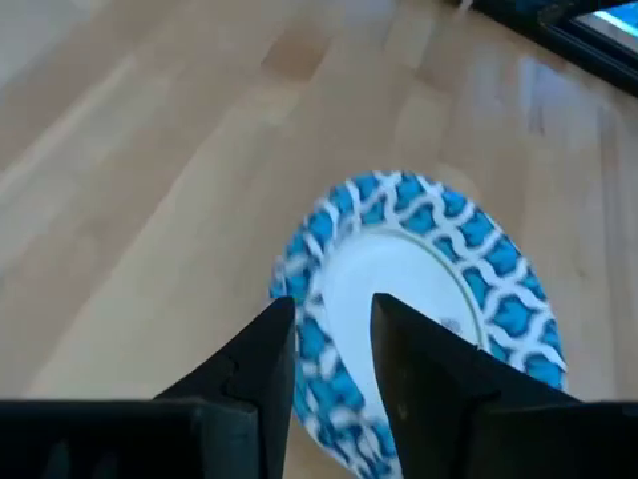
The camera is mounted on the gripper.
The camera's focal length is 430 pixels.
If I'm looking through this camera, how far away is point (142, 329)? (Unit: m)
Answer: About 0.242m.
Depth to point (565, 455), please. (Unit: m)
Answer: The camera is 0.040m from point (565, 455).
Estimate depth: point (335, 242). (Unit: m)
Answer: 0.259m, roughly.
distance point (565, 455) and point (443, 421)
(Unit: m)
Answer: The distance is about 0.027m.
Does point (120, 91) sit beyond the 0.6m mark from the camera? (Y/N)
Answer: N
